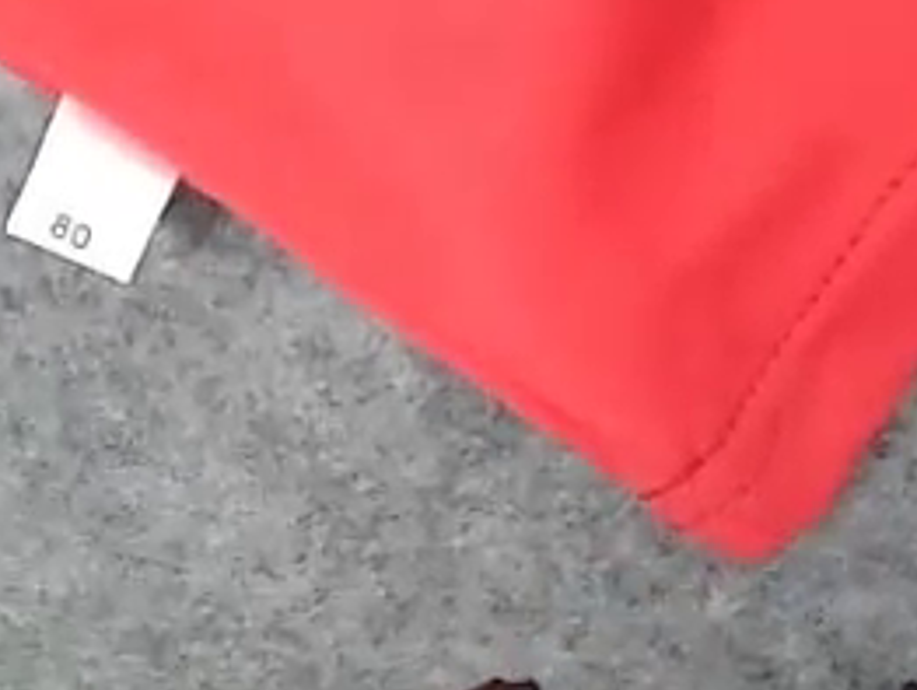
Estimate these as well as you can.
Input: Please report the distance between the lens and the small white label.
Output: ~7.2 inches.
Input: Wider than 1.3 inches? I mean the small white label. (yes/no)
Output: No.
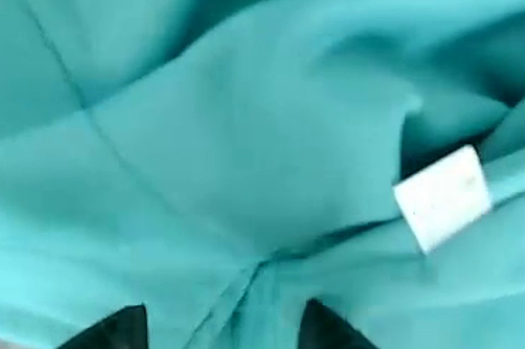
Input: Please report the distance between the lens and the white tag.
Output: ~5.3 inches.
